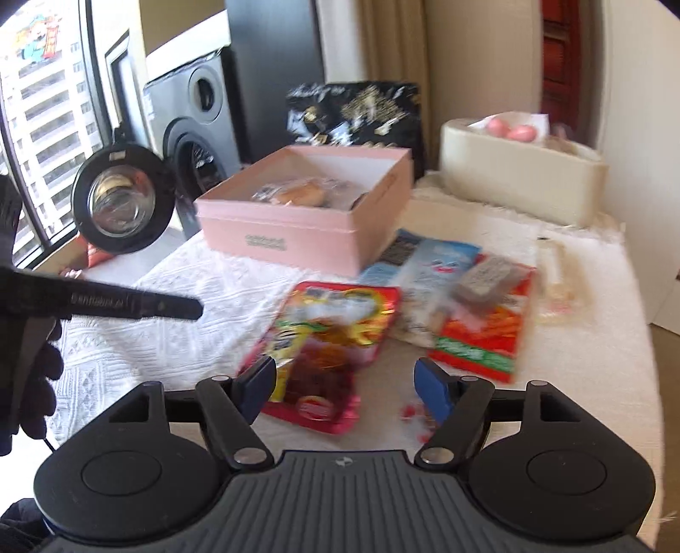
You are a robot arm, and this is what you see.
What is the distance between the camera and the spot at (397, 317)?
9.1 inches.

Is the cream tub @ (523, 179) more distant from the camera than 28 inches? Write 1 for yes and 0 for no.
0

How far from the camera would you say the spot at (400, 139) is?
16.4 inches.

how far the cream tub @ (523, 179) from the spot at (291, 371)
13.6 inches.

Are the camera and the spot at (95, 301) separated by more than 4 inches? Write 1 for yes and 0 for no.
1

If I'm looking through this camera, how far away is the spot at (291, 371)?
7.5 inches.

